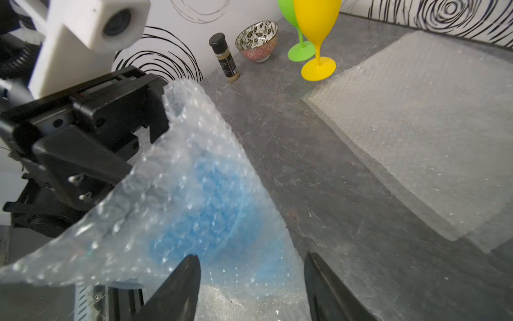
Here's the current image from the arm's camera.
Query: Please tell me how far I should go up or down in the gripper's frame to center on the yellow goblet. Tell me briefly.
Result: Offset is 15.8 cm up.
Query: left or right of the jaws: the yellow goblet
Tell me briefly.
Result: Right, judging by the image.
